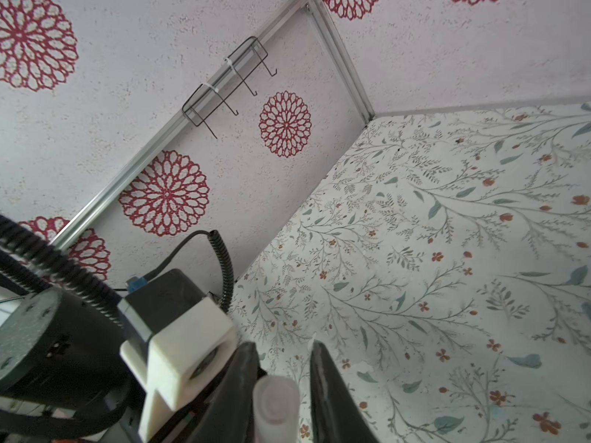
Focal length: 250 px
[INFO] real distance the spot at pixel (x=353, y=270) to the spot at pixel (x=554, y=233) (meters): 0.274
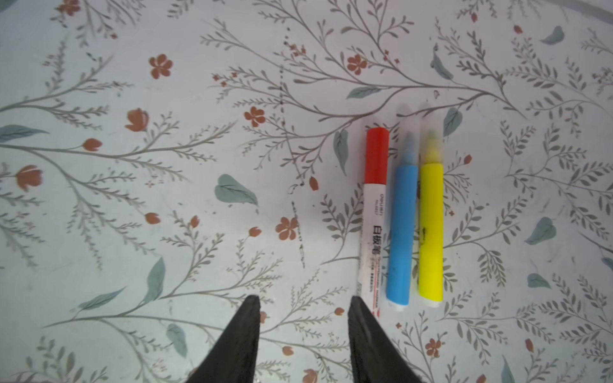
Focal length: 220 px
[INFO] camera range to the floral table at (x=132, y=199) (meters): 0.145
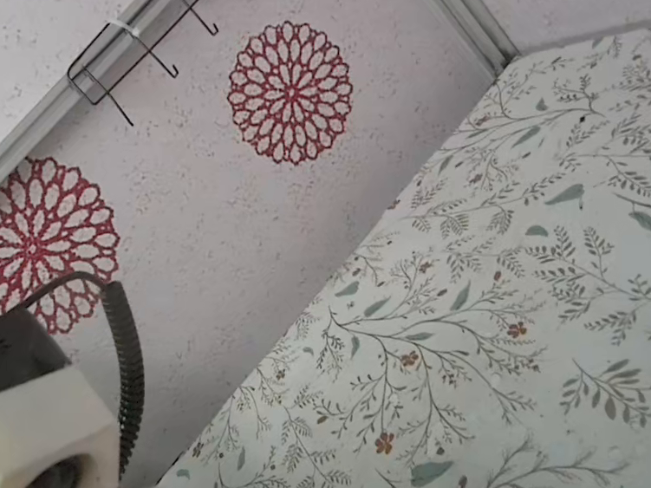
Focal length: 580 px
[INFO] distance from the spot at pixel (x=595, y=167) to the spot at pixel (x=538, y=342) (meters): 0.171
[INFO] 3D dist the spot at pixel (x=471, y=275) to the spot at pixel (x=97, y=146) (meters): 0.419
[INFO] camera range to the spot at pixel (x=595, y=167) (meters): 0.561
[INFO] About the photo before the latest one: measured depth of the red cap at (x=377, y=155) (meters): 0.153
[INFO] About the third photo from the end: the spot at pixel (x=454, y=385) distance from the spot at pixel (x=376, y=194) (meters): 0.352
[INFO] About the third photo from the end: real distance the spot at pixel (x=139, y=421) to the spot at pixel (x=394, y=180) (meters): 0.549
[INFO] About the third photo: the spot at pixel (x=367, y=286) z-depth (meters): 0.656
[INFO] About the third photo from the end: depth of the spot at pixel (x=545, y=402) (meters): 0.256
